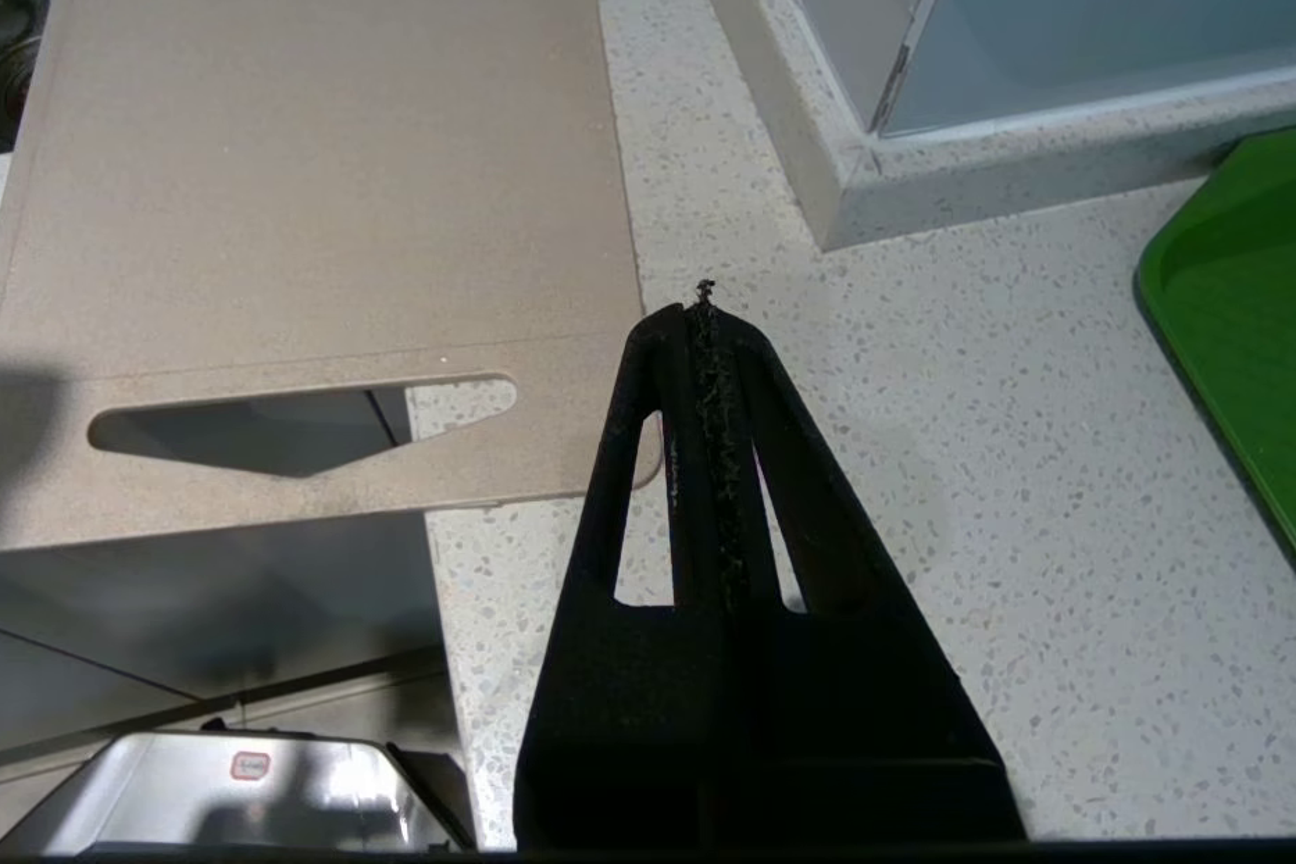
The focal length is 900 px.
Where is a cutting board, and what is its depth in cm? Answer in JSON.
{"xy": [313, 202], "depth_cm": 35.9}
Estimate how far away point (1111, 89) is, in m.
0.332
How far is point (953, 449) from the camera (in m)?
0.321
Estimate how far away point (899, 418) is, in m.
0.326
